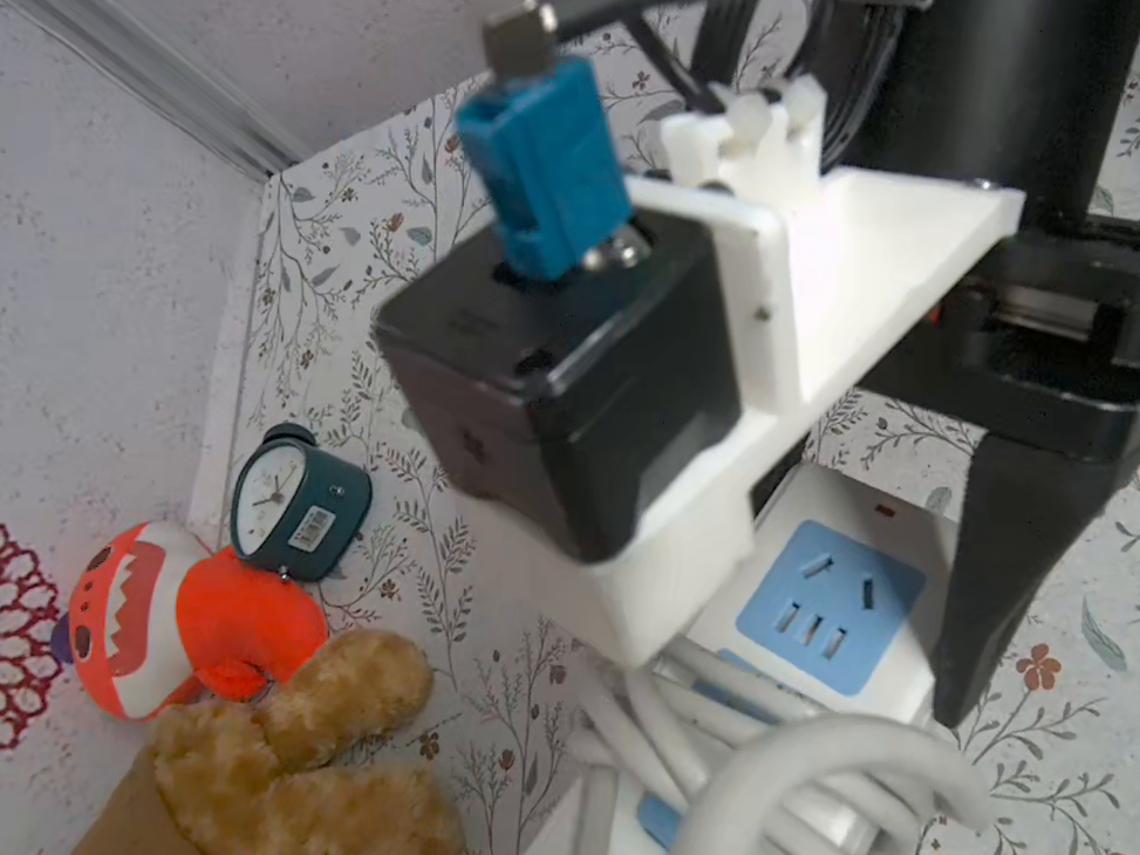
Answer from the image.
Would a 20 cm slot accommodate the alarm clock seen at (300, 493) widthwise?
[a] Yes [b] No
a

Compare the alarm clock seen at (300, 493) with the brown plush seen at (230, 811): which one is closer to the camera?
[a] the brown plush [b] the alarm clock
a

